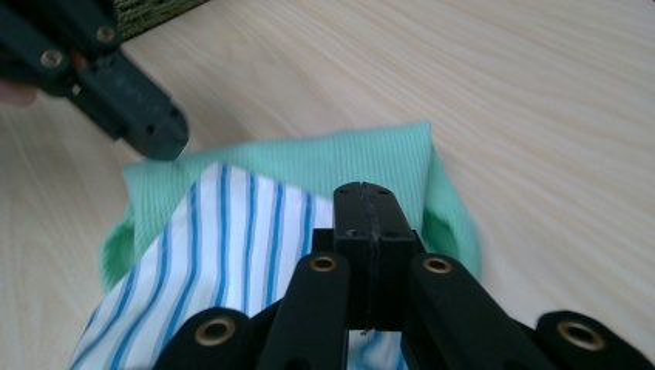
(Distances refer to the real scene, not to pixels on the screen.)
So how far is pixel (181,221) from pixel (552,159)? A rough figure will do. Reply in plain English. About 20 centimetres apart.
closest to cam between pixel (623,296) and pixel (396,57)? Reply in plain English. Pixel (623,296), it seems.
Of pixel (575,298) and pixel (84,244), which one is farther from the camera? Reply in plain English. My answer is pixel (84,244).
Please tell me the depth of pixel (379,104) as seen from the camera. A rough figure will do. Reply in plain English. Pixel (379,104) sits about 22 centimetres away.
What's the z-distance of pixel (552,159) from the camera? A rough figure will do. Reply in plain English. I'd estimate 18 centimetres.
How far from the camera would you say pixel (181,221) is? A rough figure will do. Reply in plain English. About 16 centimetres from the camera.
How far is pixel (623,296) to pixel (84,244)? A rough figure will do. Reply in plain English. They're about 27 centimetres apart.
